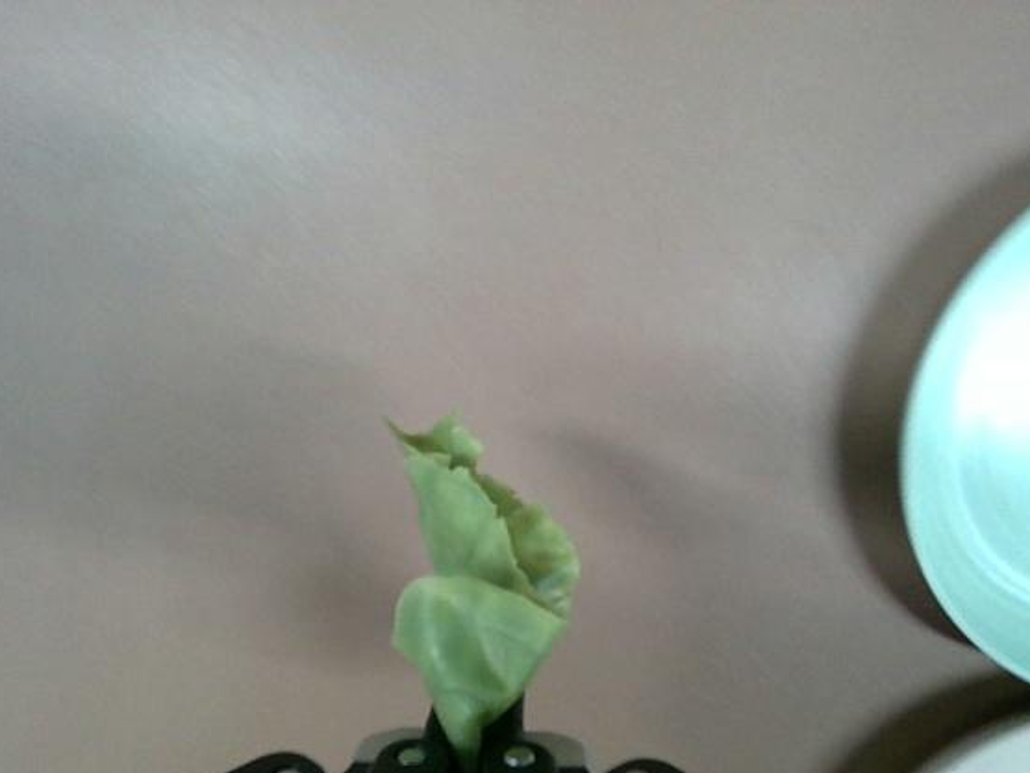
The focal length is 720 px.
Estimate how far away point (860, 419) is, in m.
0.26
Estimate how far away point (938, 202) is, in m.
0.24
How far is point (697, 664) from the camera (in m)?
0.29
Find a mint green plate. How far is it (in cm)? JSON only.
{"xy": [1010, 416], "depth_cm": 25.3}
